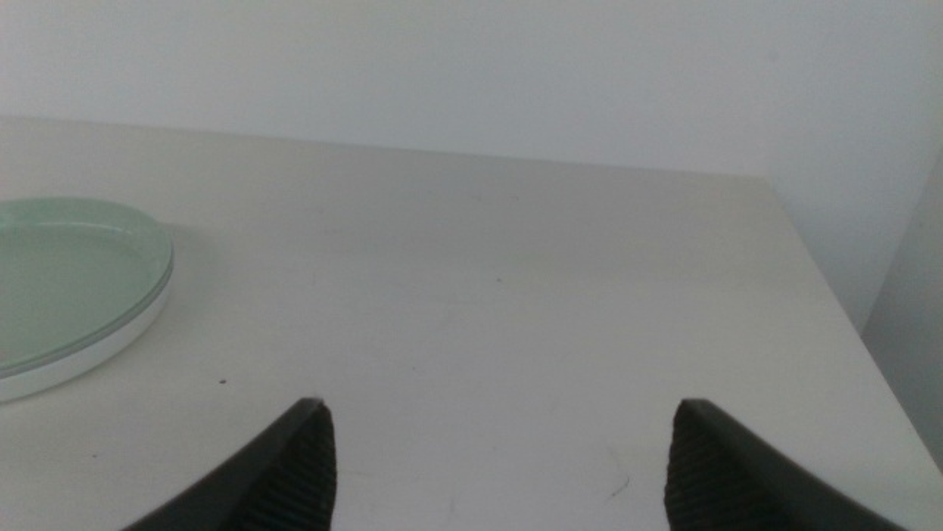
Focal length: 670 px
- how much further does the gripper need to advance to be level with the mint green bowl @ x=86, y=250
- 13.2 in in the pointing direction.
- Left or right of the gripper: the mint green bowl?
- My answer: left.
